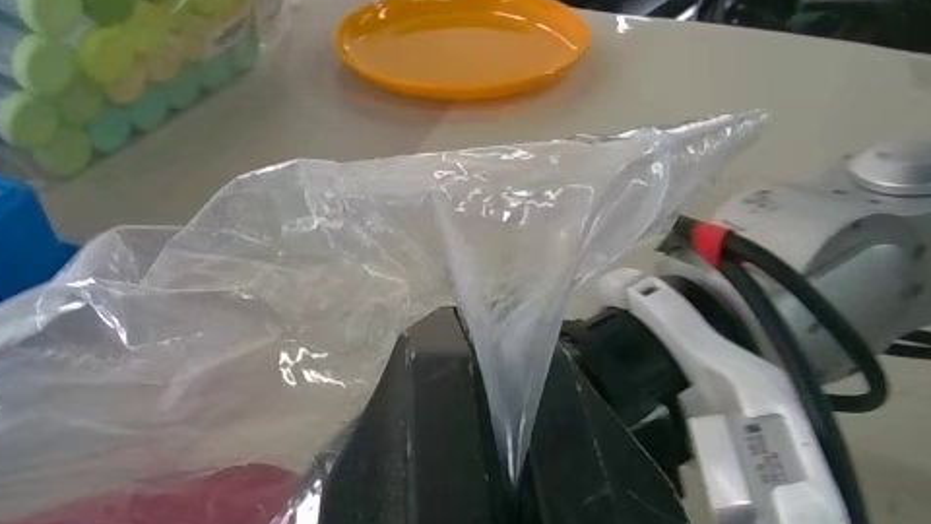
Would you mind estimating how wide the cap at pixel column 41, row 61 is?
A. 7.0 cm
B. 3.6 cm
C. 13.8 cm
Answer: B
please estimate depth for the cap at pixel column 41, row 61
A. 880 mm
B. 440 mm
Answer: B
